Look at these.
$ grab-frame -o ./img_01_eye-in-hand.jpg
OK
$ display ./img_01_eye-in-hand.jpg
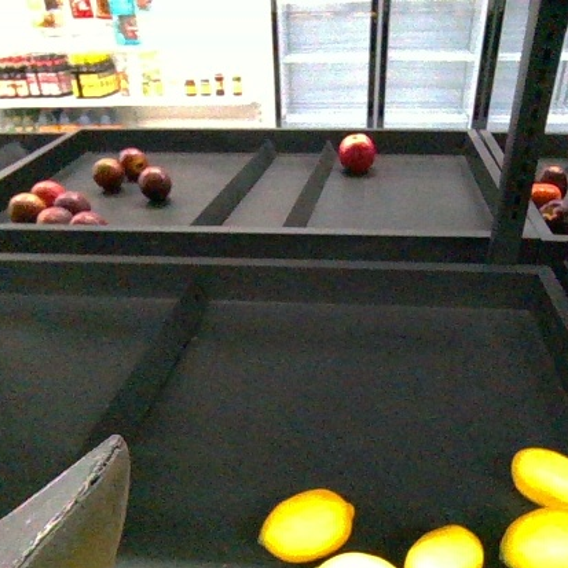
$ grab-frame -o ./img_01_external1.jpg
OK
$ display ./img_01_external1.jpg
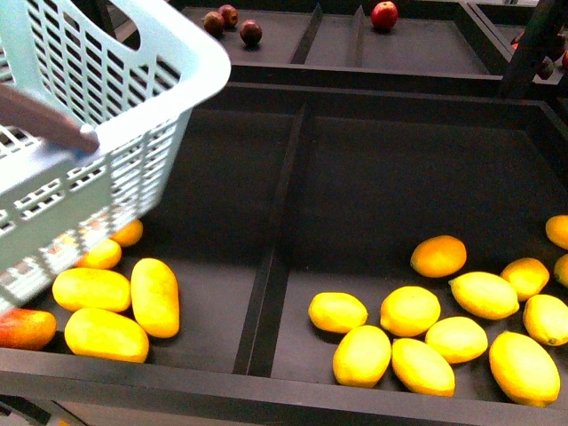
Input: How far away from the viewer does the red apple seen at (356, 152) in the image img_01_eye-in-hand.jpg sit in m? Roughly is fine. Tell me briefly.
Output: Looks like 1.5 m.
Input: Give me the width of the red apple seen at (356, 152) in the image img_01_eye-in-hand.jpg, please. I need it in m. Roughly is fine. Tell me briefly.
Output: About 0.1 m across.
